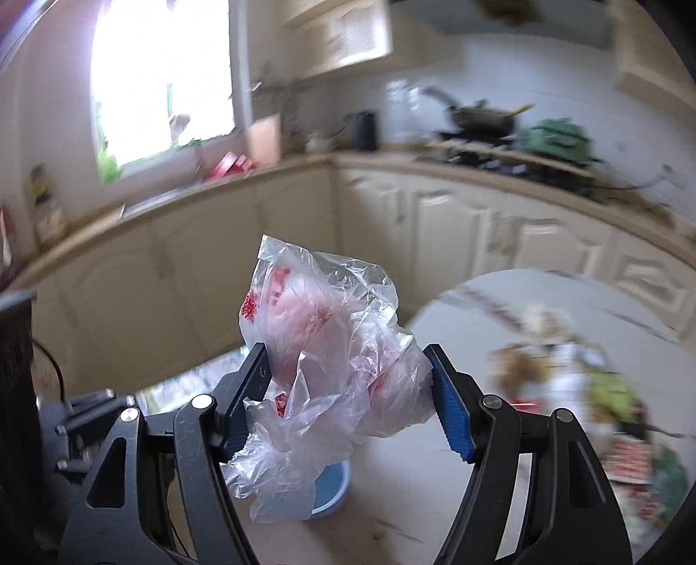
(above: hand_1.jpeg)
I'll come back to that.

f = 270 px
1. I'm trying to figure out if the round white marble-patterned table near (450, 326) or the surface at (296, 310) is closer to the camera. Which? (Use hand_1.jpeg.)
Of the round white marble-patterned table near (450, 326) and the surface at (296, 310), the camera is closer to the surface at (296, 310).
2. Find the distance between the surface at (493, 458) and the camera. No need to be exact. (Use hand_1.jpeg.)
The camera is separated from the surface at (493, 458) by 5 cm.
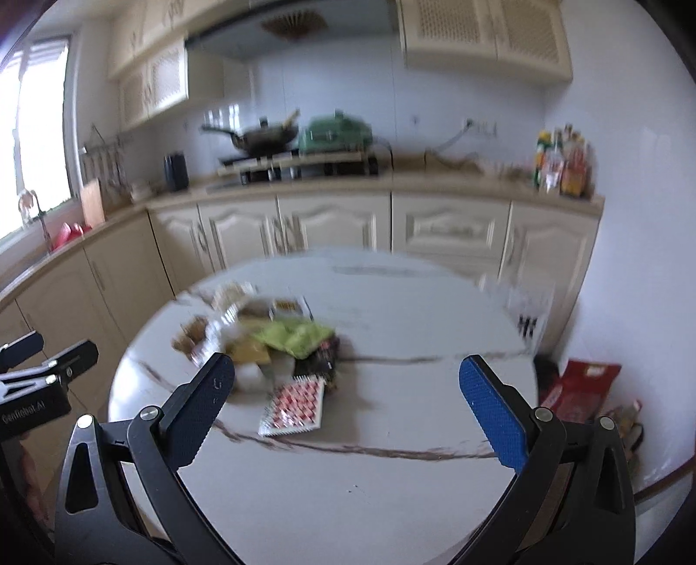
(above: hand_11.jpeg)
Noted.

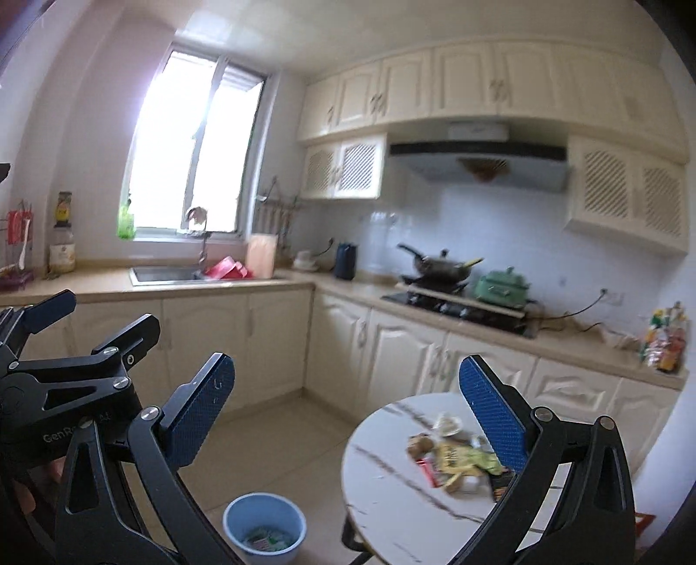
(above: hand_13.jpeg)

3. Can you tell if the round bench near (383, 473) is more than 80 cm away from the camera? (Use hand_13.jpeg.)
nope
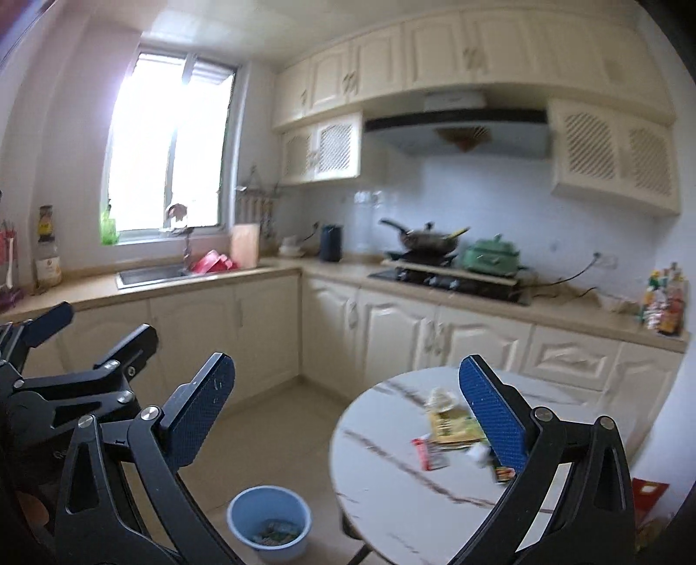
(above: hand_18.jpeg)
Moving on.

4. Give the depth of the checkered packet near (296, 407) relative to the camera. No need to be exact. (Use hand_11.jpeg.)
The depth of the checkered packet near (296, 407) is 24 cm.
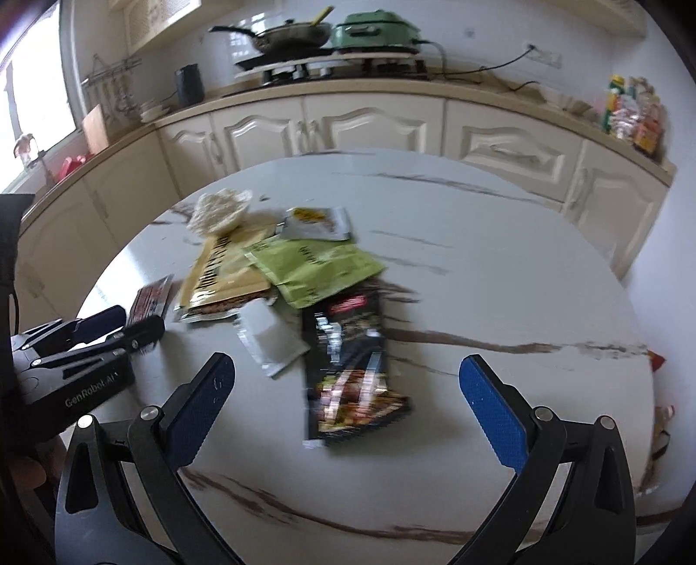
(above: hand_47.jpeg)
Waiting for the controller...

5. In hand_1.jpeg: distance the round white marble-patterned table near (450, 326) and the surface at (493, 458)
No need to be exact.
The 3D distance between the round white marble-patterned table near (450, 326) and the surface at (493, 458) comes to 26 cm.
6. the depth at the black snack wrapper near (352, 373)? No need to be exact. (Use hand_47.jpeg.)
Seen from the camera, the black snack wrapper near (352, 373) lies at a depth of 13 cm.
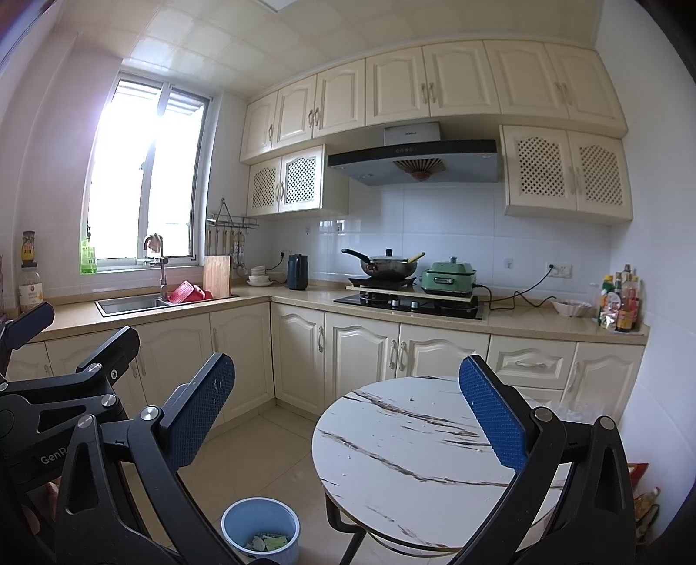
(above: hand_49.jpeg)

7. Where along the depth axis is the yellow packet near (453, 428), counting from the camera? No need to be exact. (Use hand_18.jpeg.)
The distance from the camera to the yellow packet near (453, 428) is 39 cm.
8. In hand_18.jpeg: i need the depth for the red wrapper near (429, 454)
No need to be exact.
The red wrapper near (429, 454) has a depth from the camera of 34 cm.
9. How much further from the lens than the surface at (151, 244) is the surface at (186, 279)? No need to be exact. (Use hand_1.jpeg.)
Taking the surface at (151, 244) as the reference, the surface at (186, 279) is farther away by 14 cm.
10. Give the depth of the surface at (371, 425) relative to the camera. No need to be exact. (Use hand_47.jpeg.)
The depth of the surface at (371, 425) is 11 cm.
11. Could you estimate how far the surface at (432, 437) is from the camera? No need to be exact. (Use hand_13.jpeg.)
The distance between the lens and the surface at (432, 437) is 45 cm.
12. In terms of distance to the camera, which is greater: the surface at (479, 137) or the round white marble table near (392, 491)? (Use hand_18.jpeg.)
Given the surface at (479, 137) and the round white marble table near (392, 491), the farther one from the lens is the surface at (479, 137).
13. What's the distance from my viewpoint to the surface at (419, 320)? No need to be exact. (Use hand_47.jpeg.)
The camera's distance to the surface at (419, 320) comes out to 17 cm.
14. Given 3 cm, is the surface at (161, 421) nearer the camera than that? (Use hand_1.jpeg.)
nope
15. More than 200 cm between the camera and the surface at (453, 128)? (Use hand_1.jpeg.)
nope
